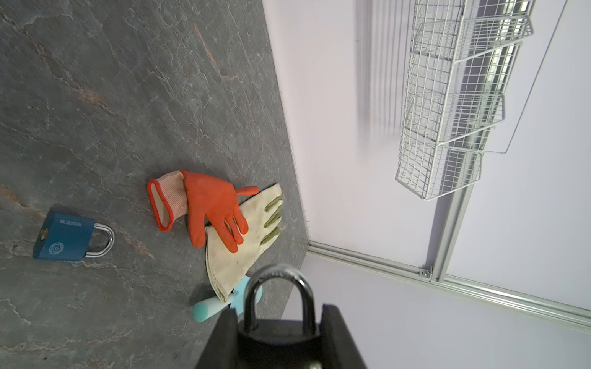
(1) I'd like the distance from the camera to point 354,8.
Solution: 18.2 inches.
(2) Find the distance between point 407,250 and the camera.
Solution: 31.9 inches.
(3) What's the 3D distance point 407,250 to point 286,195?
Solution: 16.3 inches.
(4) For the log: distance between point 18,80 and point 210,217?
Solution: 9.5 inches.
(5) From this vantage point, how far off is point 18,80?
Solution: 7.0 inches.
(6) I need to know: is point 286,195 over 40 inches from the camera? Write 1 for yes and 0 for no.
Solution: 0
